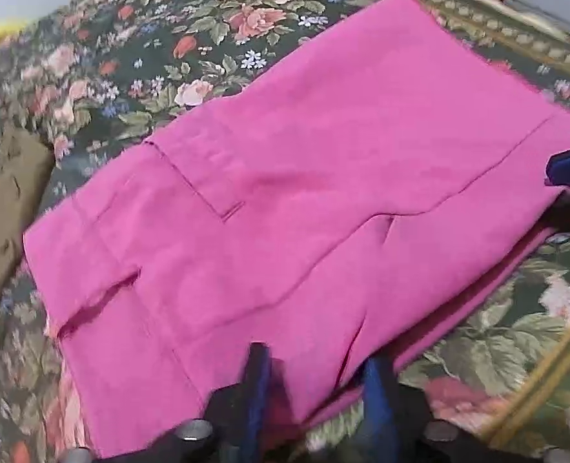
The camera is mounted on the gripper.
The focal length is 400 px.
1. How far back from the lens is the spot at (435,74)?
241 millimeters.
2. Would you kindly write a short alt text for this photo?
A bright pink piece of fabric lies folded on a dark flowered surface, with parts of a gripper at the edge of the view.
3. which one closer to camera, the spot at (312,44) or the spot at (407,225)?
The spot at (407,225).
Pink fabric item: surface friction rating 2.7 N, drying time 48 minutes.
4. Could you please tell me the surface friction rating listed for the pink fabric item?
2.7 N
5. Distance of the point located at (201,15) from the lens?
380 millimeters.
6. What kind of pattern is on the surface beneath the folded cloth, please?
A floral pattern
7. I need the depth offset of the spot at (467,44) relative to the pink pants located at (291,202), please.
123 millimeters.
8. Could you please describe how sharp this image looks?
Somewhat soft and blurry
